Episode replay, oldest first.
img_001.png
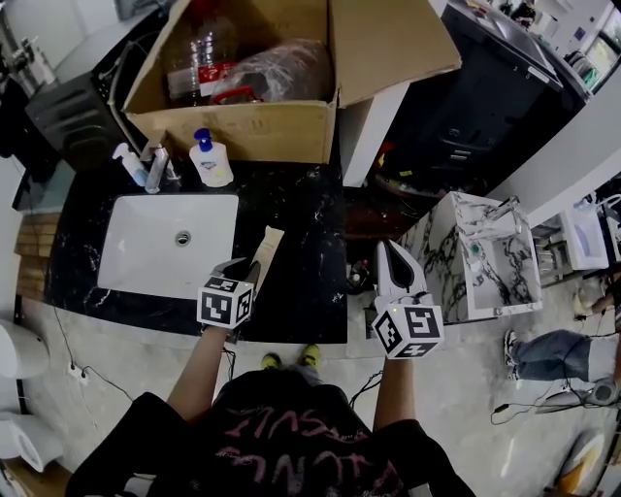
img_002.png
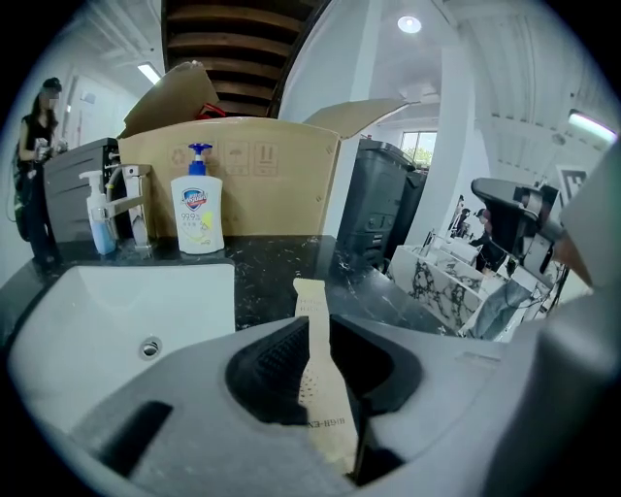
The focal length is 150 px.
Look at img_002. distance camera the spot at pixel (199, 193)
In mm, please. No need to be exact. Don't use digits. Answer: two hundred two millimetres
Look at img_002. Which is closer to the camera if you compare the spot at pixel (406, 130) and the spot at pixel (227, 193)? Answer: the spot at pixel (227, 193)
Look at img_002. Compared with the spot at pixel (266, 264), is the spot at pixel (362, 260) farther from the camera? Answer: yes
